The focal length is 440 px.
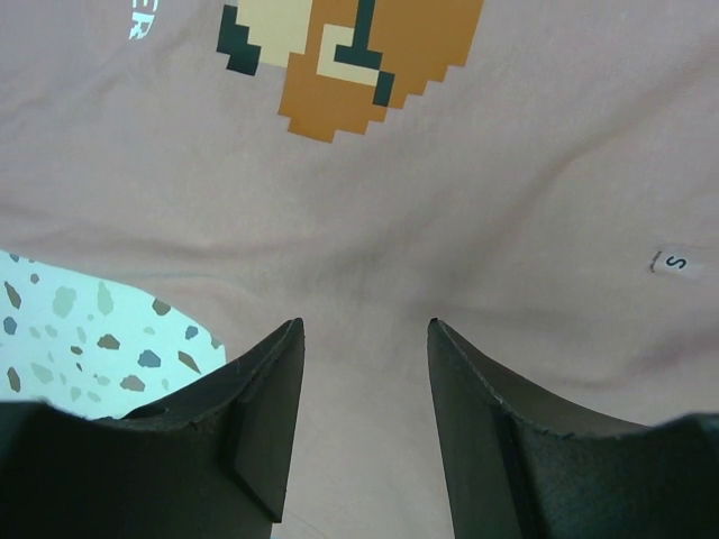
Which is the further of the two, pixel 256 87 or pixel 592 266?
pixel 256 87

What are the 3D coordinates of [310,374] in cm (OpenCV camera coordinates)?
(-3.1, 5.3, 23.8)

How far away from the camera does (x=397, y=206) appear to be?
19.2cm

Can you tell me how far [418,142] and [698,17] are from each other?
102mm

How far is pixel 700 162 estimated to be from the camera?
0.517 ft

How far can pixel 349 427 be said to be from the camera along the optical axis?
23.9 centimetres

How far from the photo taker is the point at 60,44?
227 mm

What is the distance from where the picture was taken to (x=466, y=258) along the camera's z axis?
0.190m

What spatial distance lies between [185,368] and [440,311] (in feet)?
0.533

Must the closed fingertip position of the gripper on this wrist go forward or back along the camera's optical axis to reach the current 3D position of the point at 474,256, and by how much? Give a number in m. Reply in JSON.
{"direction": "forward", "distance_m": 0.040}

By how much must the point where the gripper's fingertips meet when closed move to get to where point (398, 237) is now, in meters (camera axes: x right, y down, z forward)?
(0.015, -0.035, 0.046)

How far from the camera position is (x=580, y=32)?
15.6 cm

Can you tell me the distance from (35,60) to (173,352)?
17.6 cm

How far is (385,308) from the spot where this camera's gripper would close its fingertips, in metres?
0.061

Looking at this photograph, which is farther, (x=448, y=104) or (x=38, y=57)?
(x=38, y=57)

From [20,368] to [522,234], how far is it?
0.354 meters

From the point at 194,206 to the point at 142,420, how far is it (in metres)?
0.182

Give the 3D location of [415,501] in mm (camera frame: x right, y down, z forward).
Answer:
(26, 123, 240)

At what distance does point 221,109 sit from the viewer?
0.206 m

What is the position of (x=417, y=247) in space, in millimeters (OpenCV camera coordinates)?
(21, -13, 195)

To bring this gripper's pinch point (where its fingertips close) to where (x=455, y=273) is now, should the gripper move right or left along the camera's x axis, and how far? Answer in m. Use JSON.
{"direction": "right", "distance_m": 0.039}

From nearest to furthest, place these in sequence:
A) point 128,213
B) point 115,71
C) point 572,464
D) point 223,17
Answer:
point 572,464
point 223,17
point 115,71
point 128,213

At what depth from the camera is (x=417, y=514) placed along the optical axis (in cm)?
24.2

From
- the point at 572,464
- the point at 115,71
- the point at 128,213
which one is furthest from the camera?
the point at 128,213

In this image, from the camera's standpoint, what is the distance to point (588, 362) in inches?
7.47

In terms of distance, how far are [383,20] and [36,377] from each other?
0.332 meters

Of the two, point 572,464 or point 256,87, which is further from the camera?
point 256,87
